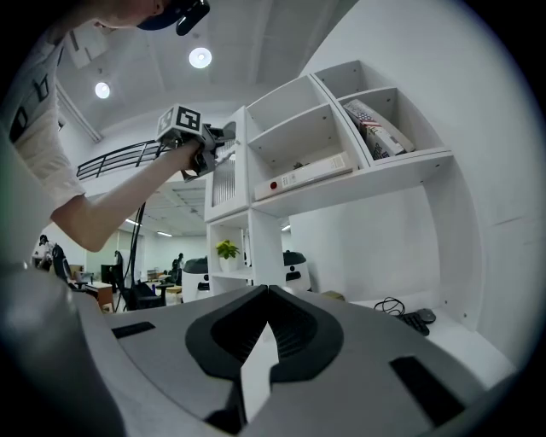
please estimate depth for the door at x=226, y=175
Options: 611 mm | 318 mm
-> 611 mm
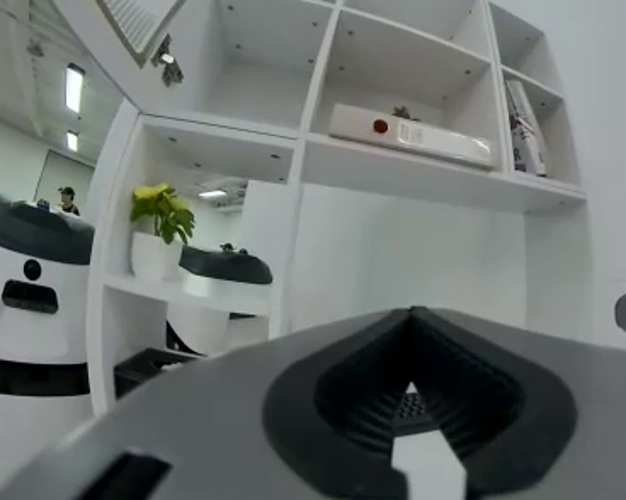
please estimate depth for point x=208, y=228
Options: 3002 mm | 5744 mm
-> 5744 mm
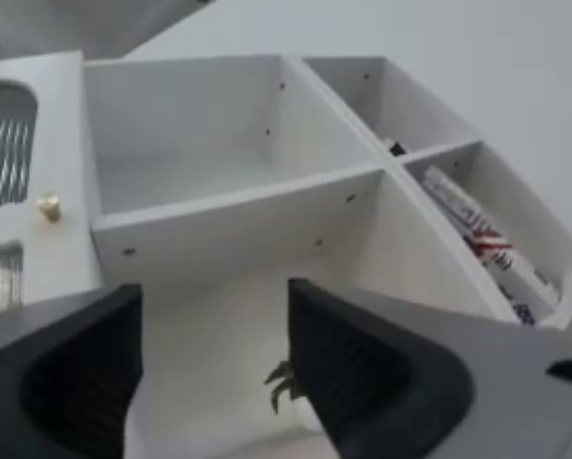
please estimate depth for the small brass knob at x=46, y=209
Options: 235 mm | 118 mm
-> 235 mm
